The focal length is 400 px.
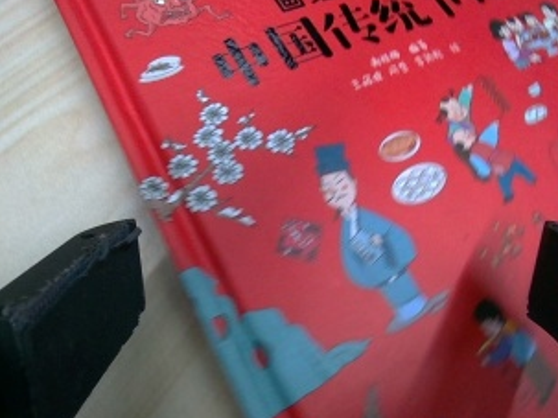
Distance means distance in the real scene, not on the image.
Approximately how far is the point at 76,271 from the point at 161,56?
0.215 feet

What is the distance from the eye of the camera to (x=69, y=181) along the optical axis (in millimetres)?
110

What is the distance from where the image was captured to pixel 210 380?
9.5cm

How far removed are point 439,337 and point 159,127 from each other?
80mm

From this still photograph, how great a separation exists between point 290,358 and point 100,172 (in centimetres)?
7.2

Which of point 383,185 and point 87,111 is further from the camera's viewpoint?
point 87,111

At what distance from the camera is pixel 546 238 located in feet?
0.26

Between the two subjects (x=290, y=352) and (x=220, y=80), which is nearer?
(x=290, y=352)

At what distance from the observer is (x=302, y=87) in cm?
10.6

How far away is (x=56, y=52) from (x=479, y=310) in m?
0.14

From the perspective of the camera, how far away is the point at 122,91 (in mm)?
103

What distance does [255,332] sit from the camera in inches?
3.22

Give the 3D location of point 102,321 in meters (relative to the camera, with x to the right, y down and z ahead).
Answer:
(-0.031, 0.020, 0.073)

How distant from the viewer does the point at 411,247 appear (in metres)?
0.09

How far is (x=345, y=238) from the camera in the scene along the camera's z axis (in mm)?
90

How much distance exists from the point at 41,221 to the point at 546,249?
11.9cm

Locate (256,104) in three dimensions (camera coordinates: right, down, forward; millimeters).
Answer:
(-5, -27, 103)

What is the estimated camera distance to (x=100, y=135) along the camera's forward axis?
0.12 metres

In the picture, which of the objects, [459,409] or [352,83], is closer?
[459,409]

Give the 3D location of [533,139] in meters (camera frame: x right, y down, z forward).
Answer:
(0.070, -0.019, 0.106)

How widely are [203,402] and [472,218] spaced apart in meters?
0.08
